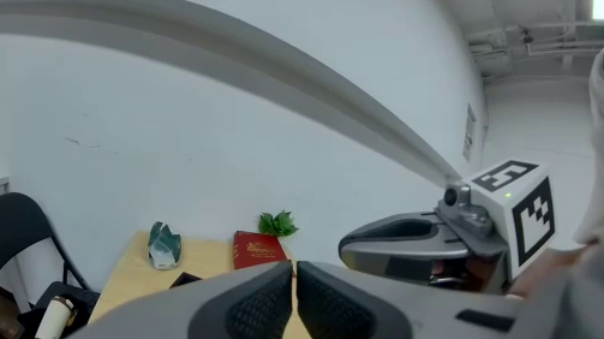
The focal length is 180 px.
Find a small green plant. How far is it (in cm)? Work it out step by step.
Pixel: (279, 226)
Endpoints: (259, 223), (293, 223)
Apparent size = 293 − 259 = 34 px
Actual size ≈ 15.0 cm
Distance from the camera = focal length × actual size / apparent size = 180 × 15.0 / 34 = 79.4 cm
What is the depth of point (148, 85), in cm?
49.2
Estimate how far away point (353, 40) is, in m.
0.635
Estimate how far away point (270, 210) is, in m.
0.768
